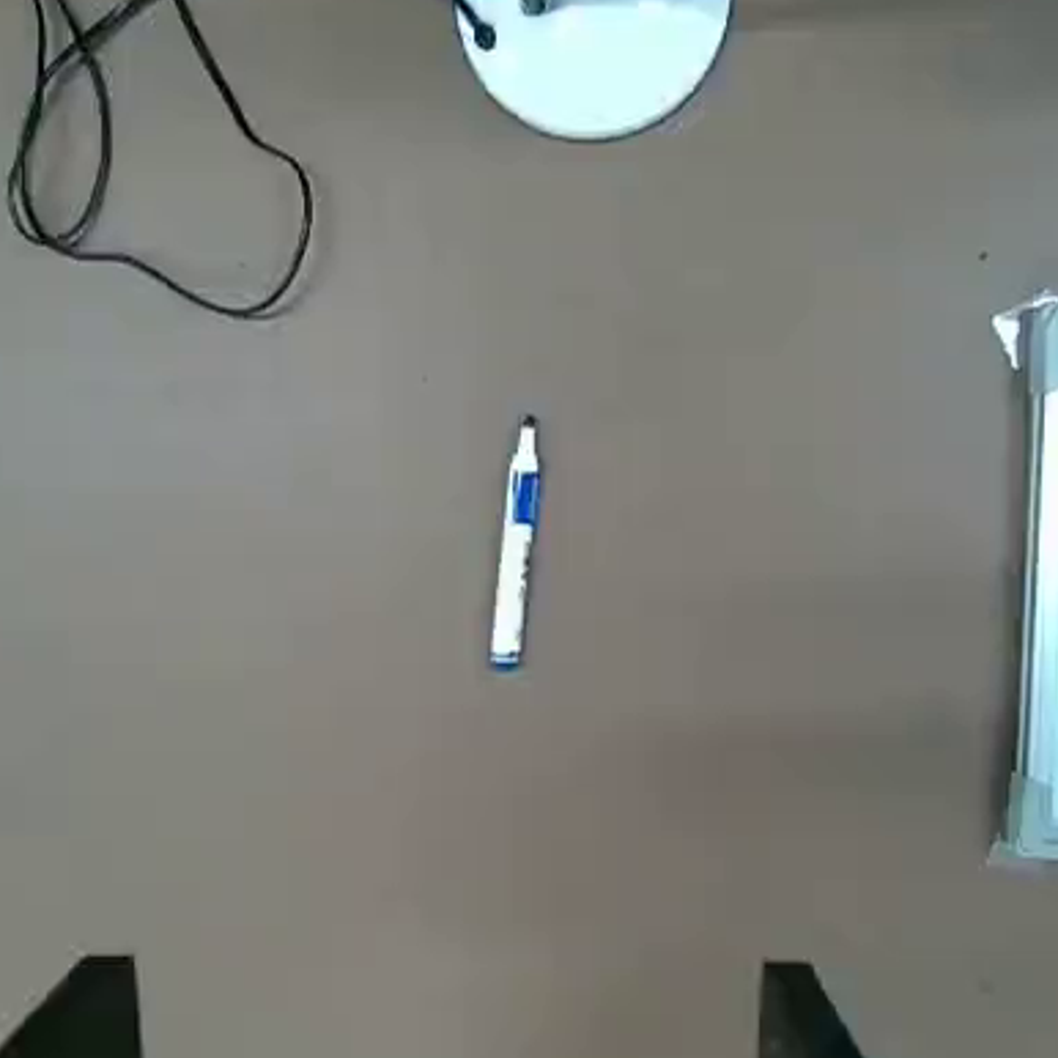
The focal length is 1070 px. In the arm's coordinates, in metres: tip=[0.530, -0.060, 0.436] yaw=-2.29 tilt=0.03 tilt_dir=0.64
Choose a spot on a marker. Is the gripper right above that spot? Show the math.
Marker: pixel (522, 472)
Spot straight below the gripper: (535, 629)
Offset right in the image ~ -0.006 m
Offset up in the image ~ 0.085 m
Image right, in the arm's axes = (cos(yaw), sin(yaw)) = (cos(-2.29), sin(-2.29)) = (-0.659, -0.752)
Image up, in the arm's axes = (-sin(yaw), cos(yaw)) = (0.752, -0.659)
Move = offset right * image right + offset up * image up = -0.006 * (-0.659, -0.752) + 0.085 * (0.752, -0.659) = (0.068, -0.052) m
New position = tip + move = (0.530, -0.060) + (0.068, -0.052) = (0.598, -0.112) m
Distance to move = sqrt(0.068**2 + (-0.052)**2) = 0.086 m
Lined up (within 0.02 m)? 0.086 >= 0.02, so no
